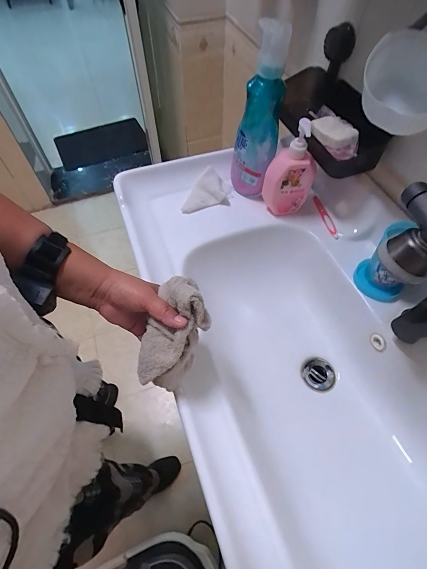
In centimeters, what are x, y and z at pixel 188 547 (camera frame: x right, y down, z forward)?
(-6.5, 69.9, 81.0)

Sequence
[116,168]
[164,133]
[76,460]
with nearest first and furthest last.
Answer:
[76,460], [164,133], [116,168]

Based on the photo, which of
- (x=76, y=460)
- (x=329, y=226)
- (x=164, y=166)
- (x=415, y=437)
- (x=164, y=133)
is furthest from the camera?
(x=164, y=133)

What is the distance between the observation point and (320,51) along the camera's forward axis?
0.603 meters

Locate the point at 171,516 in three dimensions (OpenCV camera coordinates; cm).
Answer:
(-14.7, 80.3, 105.6)

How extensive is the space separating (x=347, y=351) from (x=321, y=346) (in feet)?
0.153

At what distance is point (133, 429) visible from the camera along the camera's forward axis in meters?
1.147

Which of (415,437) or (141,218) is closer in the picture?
(415,437)

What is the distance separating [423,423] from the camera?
1.544 ft

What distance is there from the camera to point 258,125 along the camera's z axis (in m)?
0.550

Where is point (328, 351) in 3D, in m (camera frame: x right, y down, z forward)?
(0.219, 0.128, 0.582)

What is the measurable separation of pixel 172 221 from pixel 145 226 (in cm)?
5.8

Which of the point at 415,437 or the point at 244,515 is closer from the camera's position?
the point at 244,515

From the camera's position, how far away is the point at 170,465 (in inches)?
42.82

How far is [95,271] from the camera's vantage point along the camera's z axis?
37.7cm

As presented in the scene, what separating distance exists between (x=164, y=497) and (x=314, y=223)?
1.062m

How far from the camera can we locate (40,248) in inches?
14.05

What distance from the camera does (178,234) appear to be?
60.8 centimetres

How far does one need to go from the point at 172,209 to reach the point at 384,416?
21.57 inches

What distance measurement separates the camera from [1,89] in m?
1.433

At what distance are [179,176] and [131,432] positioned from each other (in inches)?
37.12

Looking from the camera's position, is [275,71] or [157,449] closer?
[275,71]

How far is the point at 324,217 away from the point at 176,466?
3.211ft
